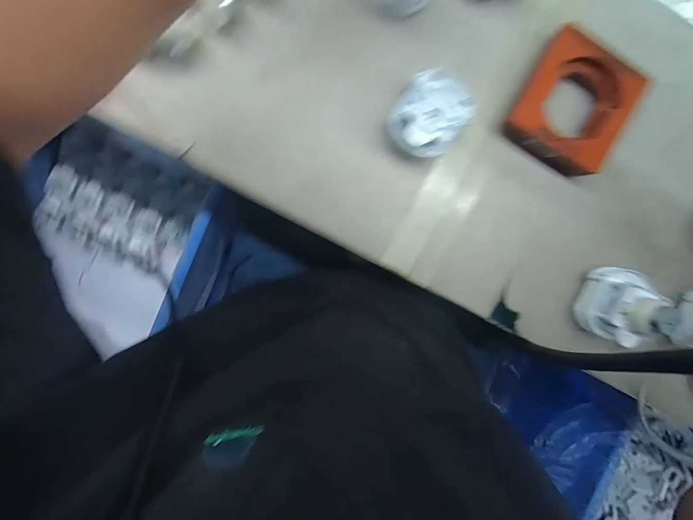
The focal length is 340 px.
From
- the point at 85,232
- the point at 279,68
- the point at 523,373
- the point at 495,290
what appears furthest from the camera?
the point at 523,373

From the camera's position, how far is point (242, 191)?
1.061 ft

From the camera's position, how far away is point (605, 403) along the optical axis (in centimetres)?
58.5

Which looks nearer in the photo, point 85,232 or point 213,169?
point 213,169

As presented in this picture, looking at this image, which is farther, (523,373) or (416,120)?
(523,373)

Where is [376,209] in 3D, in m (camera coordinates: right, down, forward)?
(0.029, -0.049, 0.335)

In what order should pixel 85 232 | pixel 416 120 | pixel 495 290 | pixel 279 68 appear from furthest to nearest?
pixel 85 232 → pixel 495 290 → pixel 279 68 → pixel 416 120

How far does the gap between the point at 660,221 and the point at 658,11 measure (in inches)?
7.84

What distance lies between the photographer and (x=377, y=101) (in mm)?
318

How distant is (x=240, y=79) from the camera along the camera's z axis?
30.6cm

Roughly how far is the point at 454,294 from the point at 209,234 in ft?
1.15

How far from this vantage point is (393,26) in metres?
0.31

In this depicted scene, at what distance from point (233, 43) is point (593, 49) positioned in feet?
1.03

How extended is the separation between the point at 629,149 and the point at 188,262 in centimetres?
55.9

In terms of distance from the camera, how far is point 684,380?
365 millimetres

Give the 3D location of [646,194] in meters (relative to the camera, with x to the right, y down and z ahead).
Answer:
(0.318, -0.069, 0.361)

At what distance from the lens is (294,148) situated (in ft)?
1.06

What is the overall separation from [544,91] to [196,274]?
0.48 meters

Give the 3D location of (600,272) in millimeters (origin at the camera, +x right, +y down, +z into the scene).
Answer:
(250, 12, 335)

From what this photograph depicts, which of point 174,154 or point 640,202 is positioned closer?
point 174,154

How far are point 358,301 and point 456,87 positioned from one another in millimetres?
206

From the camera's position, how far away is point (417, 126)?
0.28m

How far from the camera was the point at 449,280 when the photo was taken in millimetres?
348
